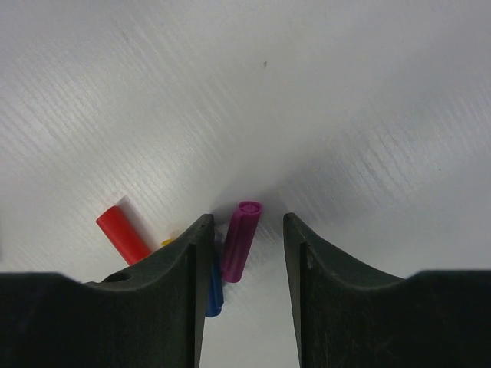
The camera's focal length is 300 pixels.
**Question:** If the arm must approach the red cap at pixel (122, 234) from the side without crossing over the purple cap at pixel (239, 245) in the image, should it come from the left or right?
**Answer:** left

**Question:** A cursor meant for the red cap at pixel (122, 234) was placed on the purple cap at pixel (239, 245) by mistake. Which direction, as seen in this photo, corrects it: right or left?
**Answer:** left

